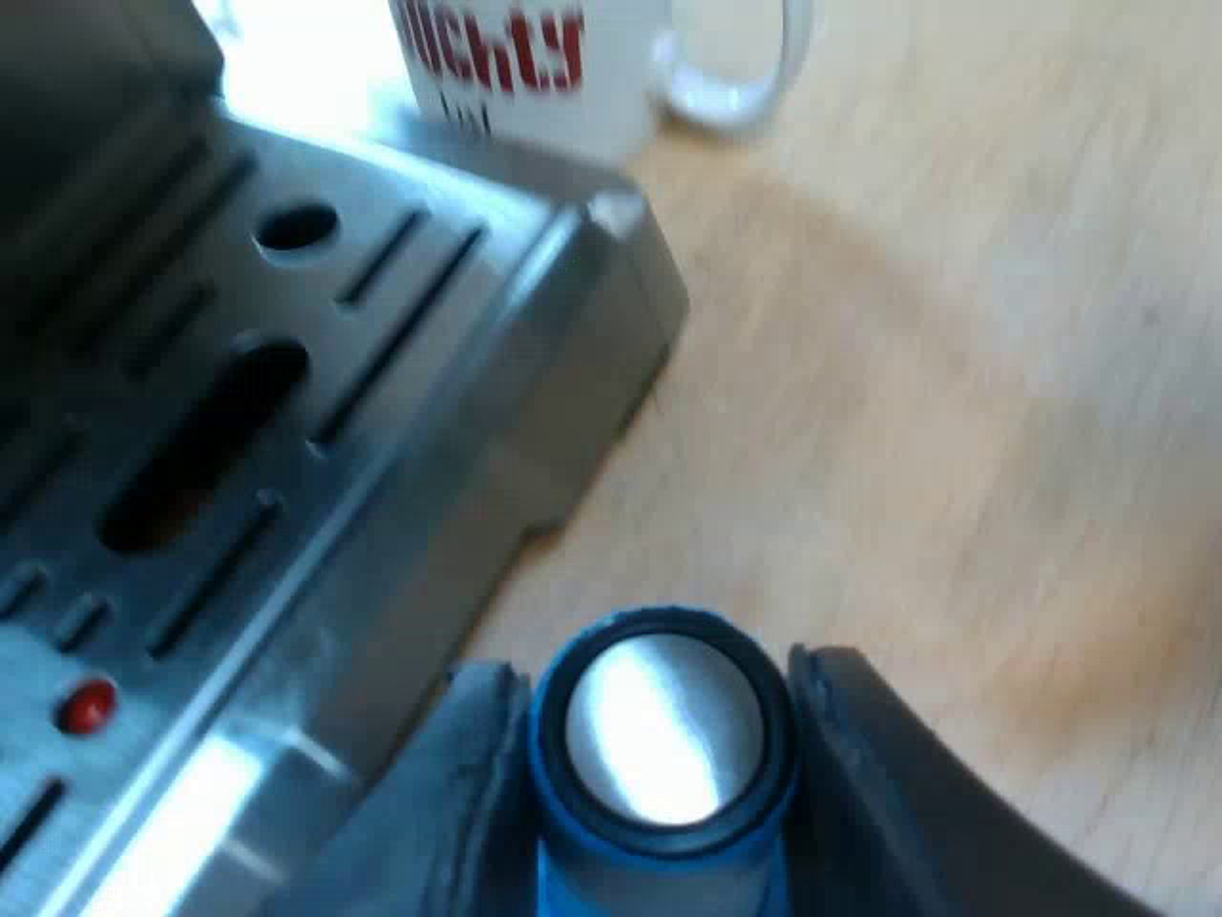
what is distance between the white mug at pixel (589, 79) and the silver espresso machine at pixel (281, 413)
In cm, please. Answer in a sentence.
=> Taking depth into account, the white mug at pixel (589, 79) and the silver espresso machine at pixel (281, 413) are 14.2 centimetres apart.
